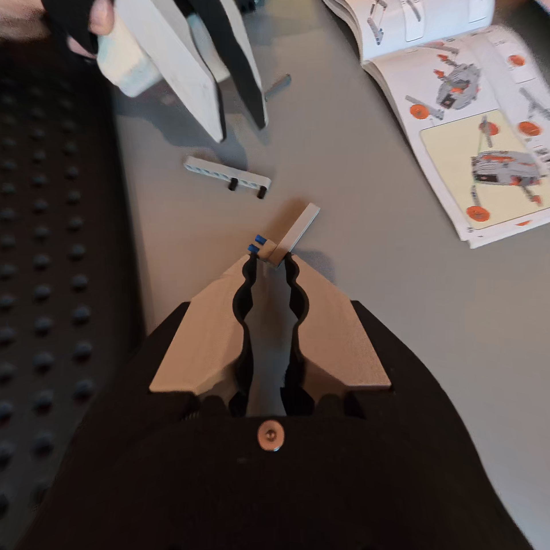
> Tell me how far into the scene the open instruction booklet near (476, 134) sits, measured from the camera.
The open instruction booklet near (476, 134) lies at roughly 181 mm from the camera.
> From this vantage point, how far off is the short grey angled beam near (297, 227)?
The camera's distance to the short grey angled beam near (297, 227) comes out to 157 mm.
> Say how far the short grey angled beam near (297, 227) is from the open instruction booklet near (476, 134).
In the real scene, the short grey angled beam near (297, 227) and the open instruction booklet near (476, 134) are separated by 164 mm, point to point.
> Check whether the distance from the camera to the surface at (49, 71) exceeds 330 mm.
no
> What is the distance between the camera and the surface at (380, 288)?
Relative to the camera, the surface at (380, 288) sits at a depth of 157 mm.
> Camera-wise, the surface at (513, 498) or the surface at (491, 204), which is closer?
Between the surface at (513, 498) and the surface at (491, 204), the one that comes first in depth is the surface at (513, 498).
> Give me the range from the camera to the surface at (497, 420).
The surface at (497, 420) is at a depth of 133 mm.
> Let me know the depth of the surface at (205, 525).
In this image, the depth of the surface at (205, 525) is roughly 39 mm.
